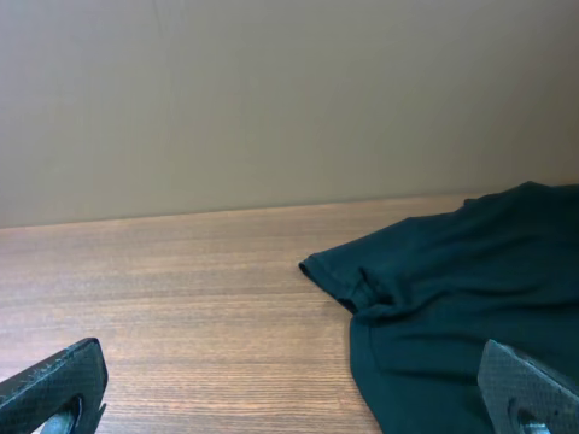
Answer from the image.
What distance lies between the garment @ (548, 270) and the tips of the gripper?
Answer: about 40.0 centimetres
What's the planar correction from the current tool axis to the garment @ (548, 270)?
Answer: right: 25.3 centimetres, down: 14.7 centimetres
